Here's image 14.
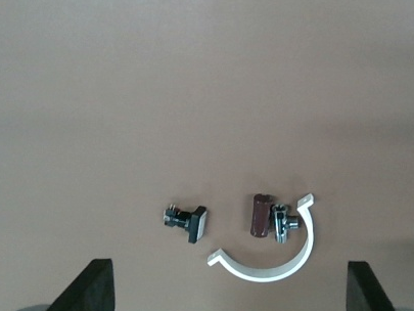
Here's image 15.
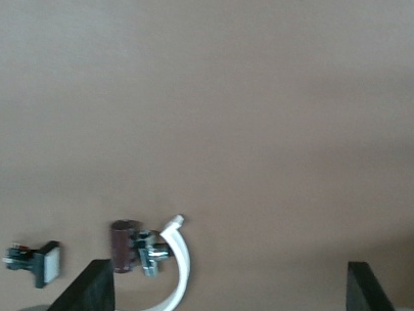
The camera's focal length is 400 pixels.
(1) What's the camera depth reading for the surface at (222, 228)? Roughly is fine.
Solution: I'd say 21 inches.
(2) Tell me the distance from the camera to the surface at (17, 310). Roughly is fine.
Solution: 23 inches.
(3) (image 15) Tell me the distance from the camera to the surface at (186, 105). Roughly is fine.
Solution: Its depth is about 19 inches.
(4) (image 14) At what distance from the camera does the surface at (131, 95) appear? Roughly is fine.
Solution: It's roughly 24 inches from the lens.
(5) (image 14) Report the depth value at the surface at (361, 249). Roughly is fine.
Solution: Close to 24 inches.
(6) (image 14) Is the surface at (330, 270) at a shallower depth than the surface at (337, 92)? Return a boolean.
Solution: False
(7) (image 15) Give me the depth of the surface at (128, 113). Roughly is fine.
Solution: Approximately 20 inches.
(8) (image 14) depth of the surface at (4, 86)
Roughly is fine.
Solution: The camera is 25 inches from the surface at (4, 86).
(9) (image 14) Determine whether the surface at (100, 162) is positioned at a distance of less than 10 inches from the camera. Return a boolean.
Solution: False
